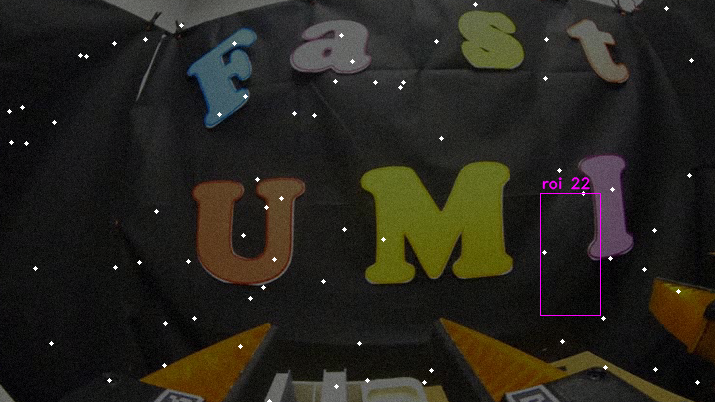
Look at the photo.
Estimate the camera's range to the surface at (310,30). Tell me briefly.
Approximately 68.3 cm.

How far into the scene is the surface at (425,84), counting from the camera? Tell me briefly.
62.5 cm or so.

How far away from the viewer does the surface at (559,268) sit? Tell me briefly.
57.6 cm from the camera.

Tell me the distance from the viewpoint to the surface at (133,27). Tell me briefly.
I'd say 59.3 cm.

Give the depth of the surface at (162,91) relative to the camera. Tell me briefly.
Around 68.3 cm.

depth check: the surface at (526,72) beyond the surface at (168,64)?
No.

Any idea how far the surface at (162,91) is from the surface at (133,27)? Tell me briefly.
Estimated: 30.1 cm.

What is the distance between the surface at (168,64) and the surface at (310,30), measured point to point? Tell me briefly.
They're about 44.3 cm apart.

